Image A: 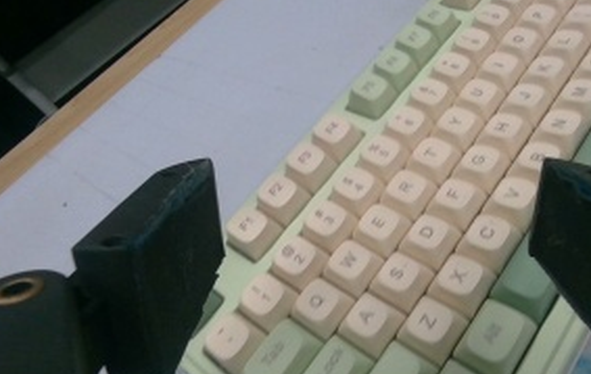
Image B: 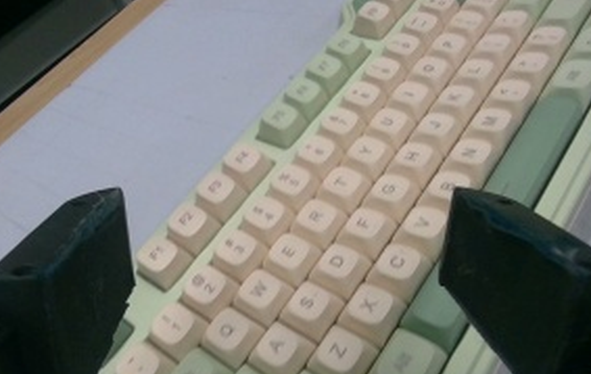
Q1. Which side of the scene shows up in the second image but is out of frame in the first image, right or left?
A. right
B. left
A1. A

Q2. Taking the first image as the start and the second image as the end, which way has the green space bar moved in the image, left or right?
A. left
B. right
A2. A

